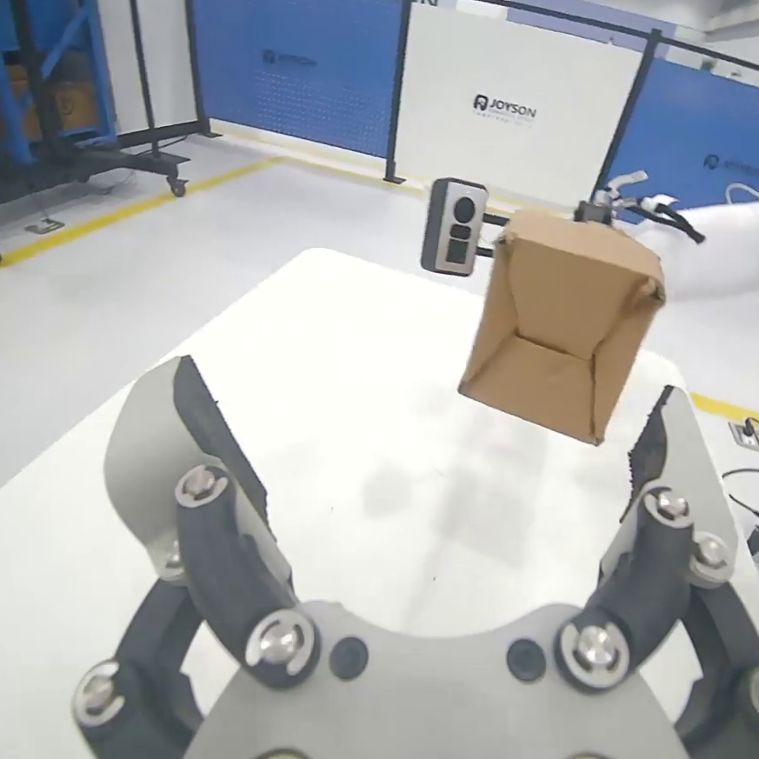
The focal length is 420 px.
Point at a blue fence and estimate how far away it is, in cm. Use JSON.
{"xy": [302, 61], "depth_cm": 265.8}
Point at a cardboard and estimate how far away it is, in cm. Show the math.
Pixel: (575, 293)
Edge pixels: (487, 292), (637, 349)
Size in pixels = sqrt((637 - 487)^2 + (349 - 292)^2) = 160 px
True size: about 7.0 cm
Depth = focal length * true size / size in pixels = 420 * 7.0 / 160 = 18.4 cm
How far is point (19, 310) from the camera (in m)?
1.263
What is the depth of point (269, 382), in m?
0.412
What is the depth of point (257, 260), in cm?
177.3
